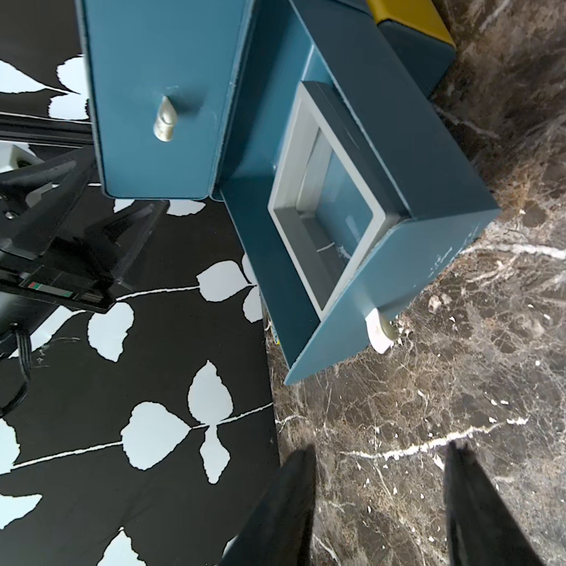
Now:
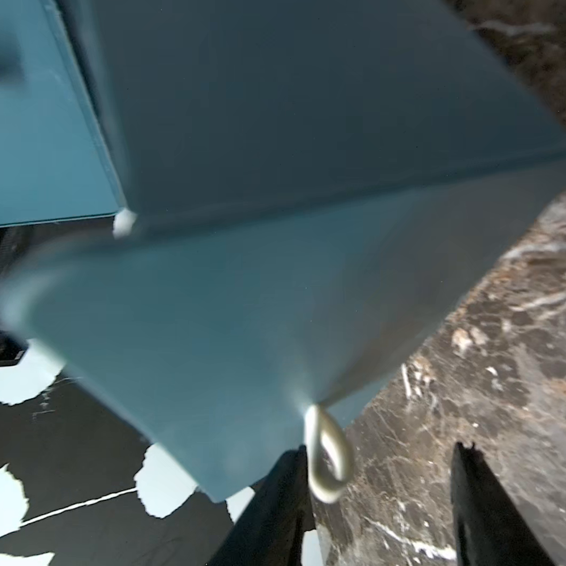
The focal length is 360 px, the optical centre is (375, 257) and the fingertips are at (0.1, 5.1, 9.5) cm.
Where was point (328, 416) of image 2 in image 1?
[386, 313]
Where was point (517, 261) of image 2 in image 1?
[472, 254]
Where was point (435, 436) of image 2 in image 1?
[410, 370]
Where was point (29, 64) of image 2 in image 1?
[204, 108]
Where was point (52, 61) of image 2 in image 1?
[217, 107]
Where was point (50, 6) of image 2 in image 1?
[232, 82]
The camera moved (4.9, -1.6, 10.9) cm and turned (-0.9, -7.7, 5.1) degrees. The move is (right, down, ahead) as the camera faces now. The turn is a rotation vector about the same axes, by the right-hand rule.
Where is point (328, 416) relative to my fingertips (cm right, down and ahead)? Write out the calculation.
Match in image 1: (386, 313)
Lens distortion: small
Without the rotation = (386, 313) rotated by (0.9, 7.7, -5.1) degrees = (440, 305)
Parallax in x = 440 − 328 = 112 px
Pixels from centre = 440 − 375 = 65 px
Depth = (focal length × move right − pixels from centre × move ahead) / parallax = (360 × 4.9 − 65 × 10.9) / 112 = (1764 − 708.5) / 112 = 1055.5 / 112 = 9.4 cm
Right of the camera ≈ -1.2 cm
Down from the camera ≈ 3.9 cm
Offset = (right, down, depth) − fingertips = (-1.2, 3.9, 9.4) − (0.1, 5.1, 9.5) = (-1.3, -1.2, -0.1) cm
Would the fingertips close on that exact spot? maybe
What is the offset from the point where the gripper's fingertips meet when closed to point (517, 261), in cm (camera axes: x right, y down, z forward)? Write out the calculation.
Match in image 1: (472, 254)
Lens distortion: small
Without the rotation = (472, 254) rotated by (0.9, 7.7, -5.1) degrees = (525, 237)
Parallax in y = 237 − 261 = -24 px
Pixels from centre = 237 − 257 = -20 px
Depth = (focal length × move down − pixels from centre × move ahead) / parallax = (360 × (-1.6) − (-20) × 10.9) / (-24) = (-576 − (-218)) / (-24) = -358 / (-24) = 14.9 cm
Right of the camera = (x − centre x) × depth / focal length = (517 − 375) × 14.9 / 360 = 5.9 cm
Down from the camera = (y − centre y) × depth / focal length = (261 − 257) × 14.9 / 360 = 0.2 cm
Offset = (right, down, depth) − fingertips = (5.9, 0.2, 14.9) − (0.1, 5.1, 9.5) = (5.8, -4.9, 5.4) cm
Would the fingertips close on that exact spot? no
